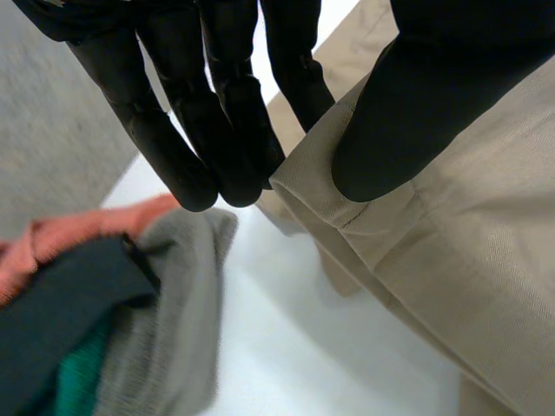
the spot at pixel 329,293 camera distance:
10.1 inches
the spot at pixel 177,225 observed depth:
13.6 inches
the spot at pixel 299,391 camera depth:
9.1 inches
